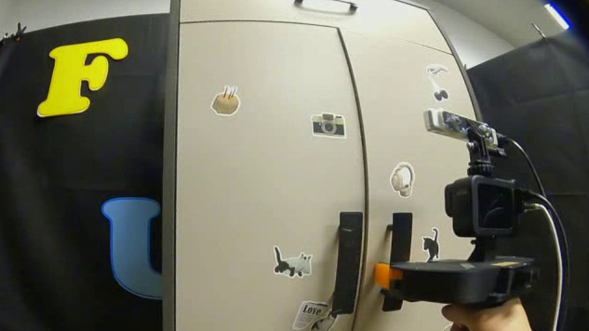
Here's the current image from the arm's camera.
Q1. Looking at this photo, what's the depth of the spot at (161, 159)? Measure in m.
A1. ~0.746 metres

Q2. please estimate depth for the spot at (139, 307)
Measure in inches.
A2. ~25.1 inches

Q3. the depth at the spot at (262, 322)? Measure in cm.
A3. ~35.1 centimetres

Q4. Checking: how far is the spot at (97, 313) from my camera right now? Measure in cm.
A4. ~59.6 centimetres

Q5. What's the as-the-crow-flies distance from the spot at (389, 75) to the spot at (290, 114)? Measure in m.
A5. ~0.203 metres

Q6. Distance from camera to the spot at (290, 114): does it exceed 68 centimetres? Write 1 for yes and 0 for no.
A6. 0

